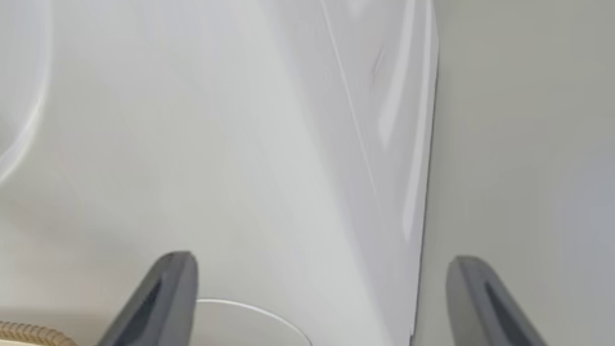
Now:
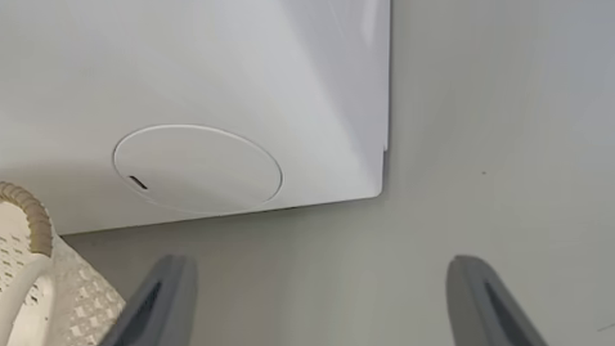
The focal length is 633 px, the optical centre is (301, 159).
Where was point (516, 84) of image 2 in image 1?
[541, 288]
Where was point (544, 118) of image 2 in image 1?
[567, 328]
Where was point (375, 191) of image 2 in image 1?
out of view
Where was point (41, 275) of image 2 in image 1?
out of view
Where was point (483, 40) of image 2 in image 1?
[512, 239]
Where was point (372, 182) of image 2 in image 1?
out of view
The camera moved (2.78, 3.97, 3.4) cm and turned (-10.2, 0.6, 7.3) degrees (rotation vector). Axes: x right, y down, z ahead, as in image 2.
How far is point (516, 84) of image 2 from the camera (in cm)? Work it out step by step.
Same point in image 1: (541, 288)
Lens distortion: small
With the camera's turn undone = (541, 288) rotated by (10.2, -0.6, -7.3) degrees = (537, 143)
Parallax in y = 143 - 84 = 59 px
Pixels from centre = 143 - 159 = -16 px
Depth = (focal length · move down - pixels from centre · move ahead) / parallax = (633 · 3.97 - (-16) · 3.4) / 59 = (2513.01 - (-54.4)) / 59 = 2567.41 / 59 = 43.5 cm
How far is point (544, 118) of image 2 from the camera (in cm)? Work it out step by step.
Same point in image 1: (567, 328)
Lens distortion: small
With the camera's turn undone = (567, 328) rotated by (10.2, -0.6, -7.3) degrees = (564, 178)
Parallax in y = 178 - 118 = 60 px
Pixels from centre = 178 - 159 = 19 px
Depth = (focal length · move down - pixels from centre · move ahead) / parallax = (633 · 3.97 - 19 · 3.4) / 60 = (2513.01 - 64.6) / 60 = 2448.41 / 60 = 40.8 cm
